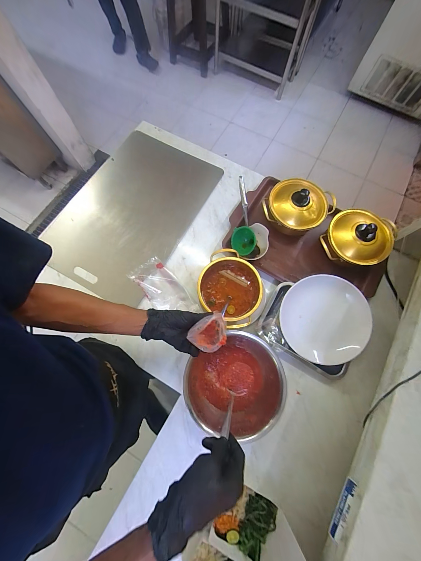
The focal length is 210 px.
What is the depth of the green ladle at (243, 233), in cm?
63.2
